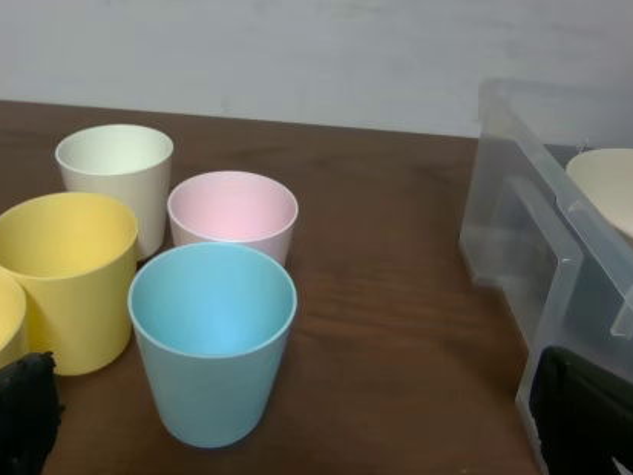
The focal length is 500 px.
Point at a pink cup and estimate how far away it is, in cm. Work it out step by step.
Location: (229, 206)
Endpoints: (169, 201), (293, 222)
Size in pixels = √((293 − 169)² + (222 − 201)²) = 126 px
True size ≈ 7.6 cm
Depth = focal length × true size / size in pixels = 500 × 7.6 / 126 = 30.2 cm
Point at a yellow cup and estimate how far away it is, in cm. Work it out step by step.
Location: (59, 242)
Endpoints: (41, 197), (117, 354)
Size in pixels = √((117 − 41)² + (354 − 197)²) = 174 px
True size ≈ 10.1 cm
Depth = focal length × true size / size in pixels = 500 × 10.1 / 174 = 29.0 cm
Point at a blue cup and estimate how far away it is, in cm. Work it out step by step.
Location: (212, 293)
Endpoints: (197, 244), (246, 432)
Size in pixels = √((246 − 197)² + (432 − 244)²) = 194 px
True size ≈ 9.8 cm
Depth = focal length × true size / size in pixels = 500 × 9.8 / 194 = 25.3 cm
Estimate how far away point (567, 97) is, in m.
0.367
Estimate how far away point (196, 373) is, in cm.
20.5
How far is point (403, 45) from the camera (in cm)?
56.1
